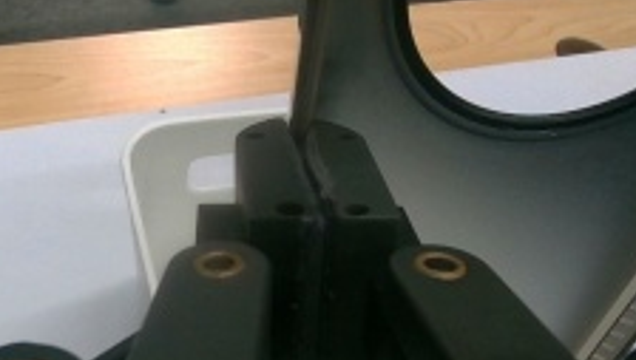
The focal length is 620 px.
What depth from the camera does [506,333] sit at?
68 mm

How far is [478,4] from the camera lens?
54.2cm

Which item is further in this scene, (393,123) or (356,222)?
(393,123)

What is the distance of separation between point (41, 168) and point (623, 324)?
0.278 metres

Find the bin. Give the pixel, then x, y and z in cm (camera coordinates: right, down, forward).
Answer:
(166,188), at (-6.4, 0.4, 25.3)

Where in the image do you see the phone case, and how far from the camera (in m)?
[563,171], 0.148 m

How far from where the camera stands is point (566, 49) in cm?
52.5

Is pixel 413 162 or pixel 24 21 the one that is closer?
pixel 413 162

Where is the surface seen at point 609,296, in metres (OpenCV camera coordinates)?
(0.077, 0.031, 0.170)

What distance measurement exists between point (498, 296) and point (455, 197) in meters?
0.077

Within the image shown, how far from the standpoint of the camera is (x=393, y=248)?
0.087 metres

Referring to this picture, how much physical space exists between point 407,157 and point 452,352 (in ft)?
0.258

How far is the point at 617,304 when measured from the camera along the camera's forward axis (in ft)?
0.559

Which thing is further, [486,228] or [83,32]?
[83,32]

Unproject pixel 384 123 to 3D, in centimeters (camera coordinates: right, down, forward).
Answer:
(1.3, -1.2, 13.2)

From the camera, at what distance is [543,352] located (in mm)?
65

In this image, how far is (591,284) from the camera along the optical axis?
0.169 meters

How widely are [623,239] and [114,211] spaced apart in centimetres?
23.6

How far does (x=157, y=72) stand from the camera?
41.2 cm
